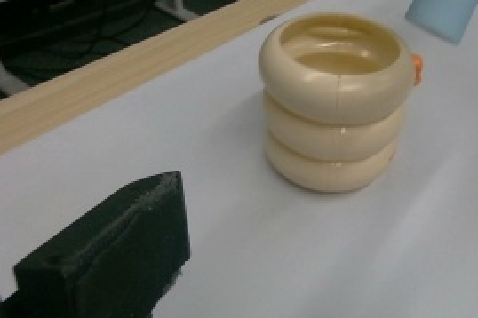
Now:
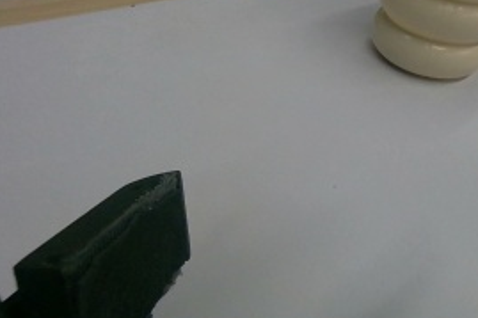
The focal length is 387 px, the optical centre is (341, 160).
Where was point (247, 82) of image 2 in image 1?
hidden
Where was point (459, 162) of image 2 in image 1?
[377, 310]
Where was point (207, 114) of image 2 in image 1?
out of view
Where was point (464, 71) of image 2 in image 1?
[372, 177]
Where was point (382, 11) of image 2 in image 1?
[270, 133]
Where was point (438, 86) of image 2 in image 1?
[348, 195]
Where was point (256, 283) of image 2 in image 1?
out of view
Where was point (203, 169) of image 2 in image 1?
out of view
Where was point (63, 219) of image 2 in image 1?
out of view
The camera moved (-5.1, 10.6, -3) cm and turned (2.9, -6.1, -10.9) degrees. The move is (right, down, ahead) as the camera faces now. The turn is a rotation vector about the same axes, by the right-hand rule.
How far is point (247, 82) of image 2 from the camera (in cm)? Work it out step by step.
Match in image 1: hidden, so can't triangulate
Depth ≈ 27.8 cm
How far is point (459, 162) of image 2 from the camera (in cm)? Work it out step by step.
Match in image 1: (377, 310)
Lens distortion: small
Without the rotation = (377, 310) rotated by (-2.9, 6.1, 10.9) degrees = (388, 343)
Parallax in y = 343 - 162 = 181 px
Pixels from centre = 343 - 160 = 183 px
Depth = (focal length * move down - pixels from centre * move ahead) / parallax = (387 * 10.6 - 183 * (-3)) / 181 = (4102.2 - (-549)) / 181 = 4651.2 / 181 = 25.7 cm
